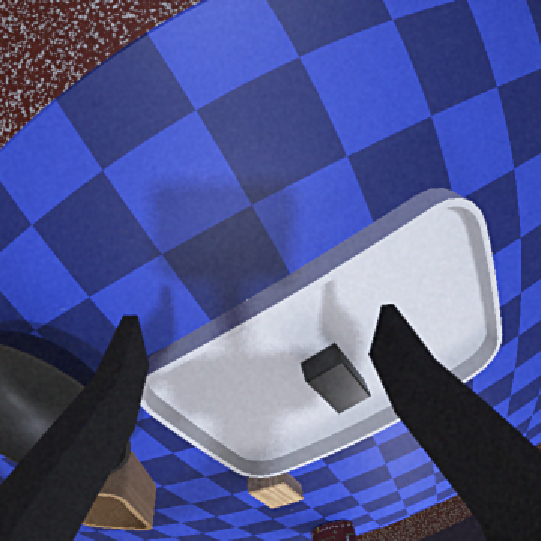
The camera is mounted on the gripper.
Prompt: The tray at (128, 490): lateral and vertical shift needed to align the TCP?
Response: left: 9.7 cm, down: 20.4 cm

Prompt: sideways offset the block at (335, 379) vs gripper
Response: right: 5.7 cm

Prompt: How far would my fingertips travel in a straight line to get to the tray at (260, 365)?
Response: 11.3 cm

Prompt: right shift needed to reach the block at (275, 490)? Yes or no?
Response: yes

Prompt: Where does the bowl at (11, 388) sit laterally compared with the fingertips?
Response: left: 18.5 cm

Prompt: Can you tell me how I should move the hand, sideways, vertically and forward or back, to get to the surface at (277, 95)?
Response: right: 1.2 cm, up: 7.7 cm, forward: 7.6 cm

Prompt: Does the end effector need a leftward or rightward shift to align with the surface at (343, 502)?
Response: right

